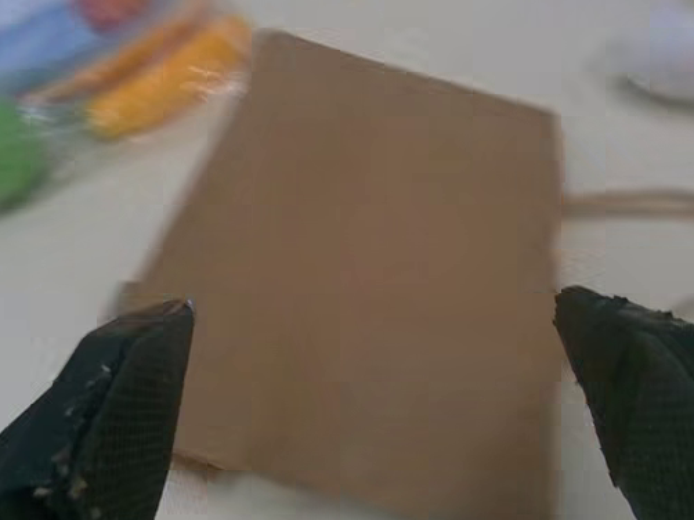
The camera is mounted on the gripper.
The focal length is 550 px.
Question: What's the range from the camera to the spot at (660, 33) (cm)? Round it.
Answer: 26

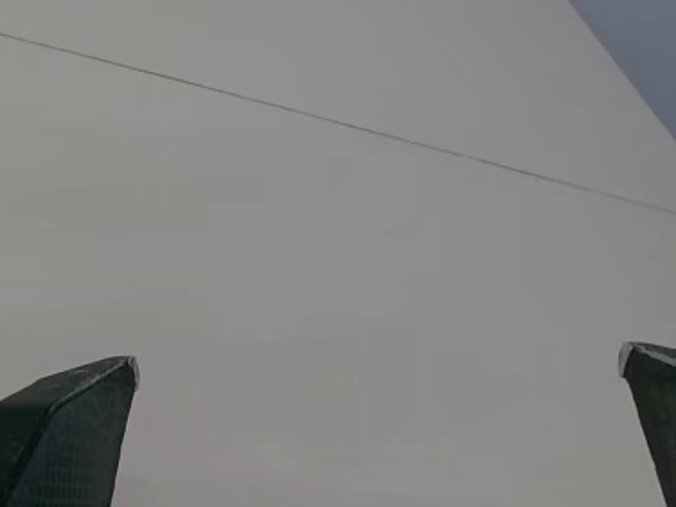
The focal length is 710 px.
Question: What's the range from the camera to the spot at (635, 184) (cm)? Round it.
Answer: 38

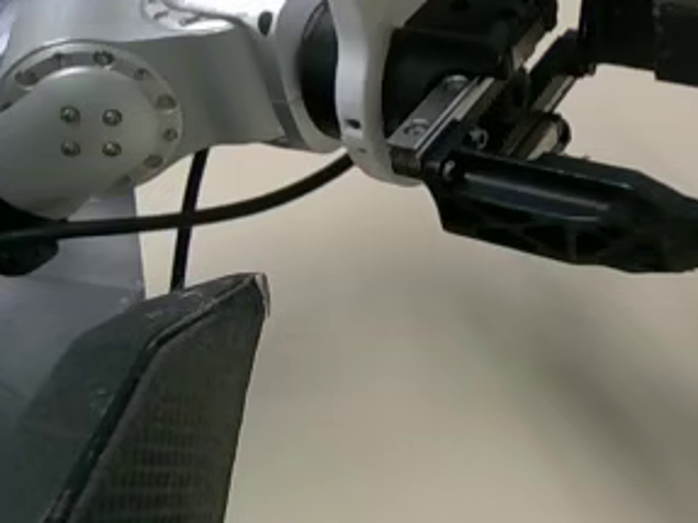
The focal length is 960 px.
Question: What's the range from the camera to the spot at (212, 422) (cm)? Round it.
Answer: 9

